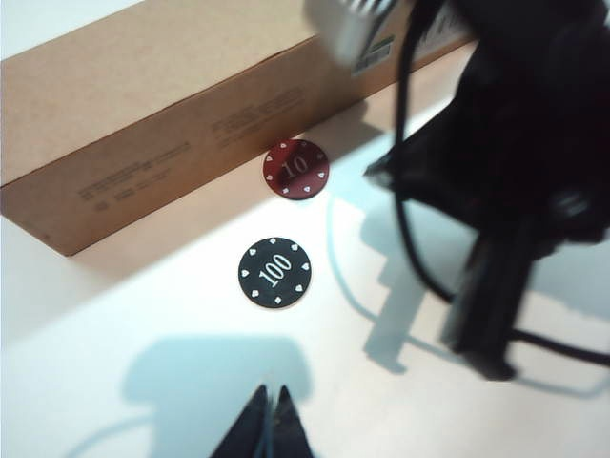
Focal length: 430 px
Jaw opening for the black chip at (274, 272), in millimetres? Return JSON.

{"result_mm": 38}

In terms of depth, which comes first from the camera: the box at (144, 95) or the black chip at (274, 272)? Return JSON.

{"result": "box"}

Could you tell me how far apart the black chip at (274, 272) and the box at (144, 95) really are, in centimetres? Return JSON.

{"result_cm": 10.3}

